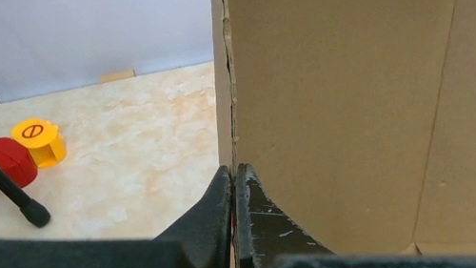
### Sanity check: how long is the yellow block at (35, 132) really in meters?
Looks like 0.065m.

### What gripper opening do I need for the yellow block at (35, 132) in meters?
0.040m or so.

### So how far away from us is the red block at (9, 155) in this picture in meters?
0.434m, roughly.

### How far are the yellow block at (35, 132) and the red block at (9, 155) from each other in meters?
I get 0.040m.

